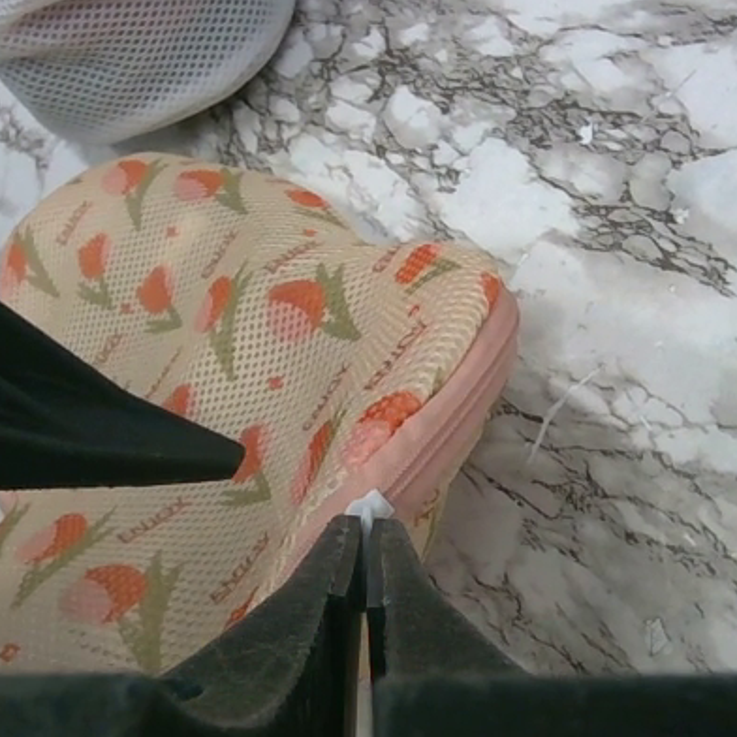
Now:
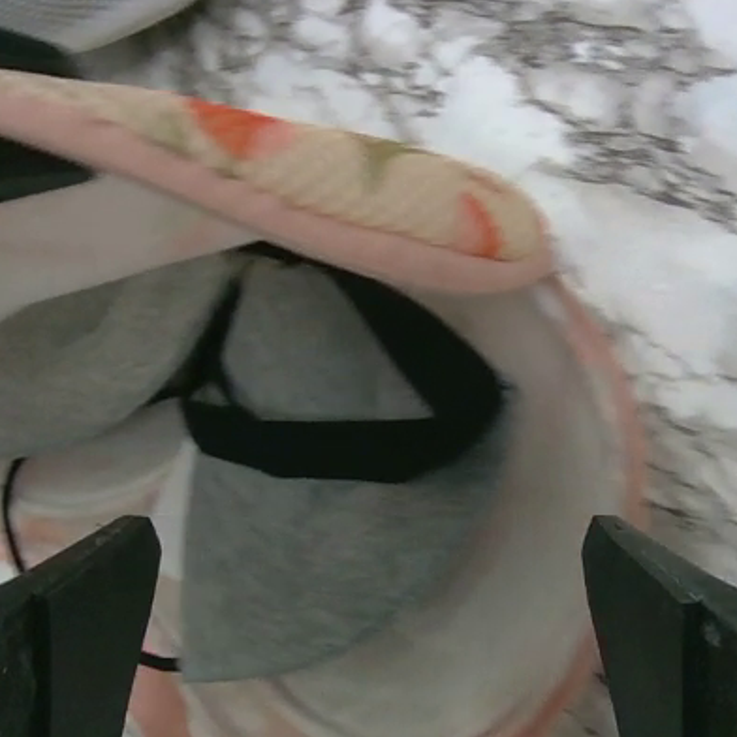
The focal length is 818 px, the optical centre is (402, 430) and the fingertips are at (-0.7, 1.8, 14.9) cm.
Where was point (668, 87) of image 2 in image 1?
[663, 165]
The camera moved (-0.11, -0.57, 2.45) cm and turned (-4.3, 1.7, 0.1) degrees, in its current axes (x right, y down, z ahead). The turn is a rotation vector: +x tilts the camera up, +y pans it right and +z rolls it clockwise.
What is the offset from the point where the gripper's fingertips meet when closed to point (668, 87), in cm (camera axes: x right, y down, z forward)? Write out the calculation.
Match in image 1: (663, 165)
Lens distortion: small
Corrected for the turn = (663, 165) rotated by (4.3, -1.7, -0.1) degrees = (643, 98)
Shift in x = 643 − 668 = -25 px
Pixels from centre = 643 − 402 = 241 px
Depth = (focal length × move right − pixels from centre × move ahead) ÷ shift = (818 × (-0.11) − 241 × 2.45) ÷ (-25) = (-89.98 − 590.45) ÷ (-25) = -680.43 ÷ (-25) = 27.2 cm
Right of the camera = (x − centre x) × depth ÷ focal length = (668 − 402) × 27.2 ÷ 818 = 8.8 cm
Down from the camera = (y − centre y) × depth ÷ focal length = (87 − 430) × 27.2 ÷ 818 = -11.4 cm
From the fingertips = (right, down, depth) − fingertips = (8.8, -11.4, 27.2) − (-0.7, 1.8, 14.9) = (9.5, -13.2, 12.3) cm
Between the fingers? no
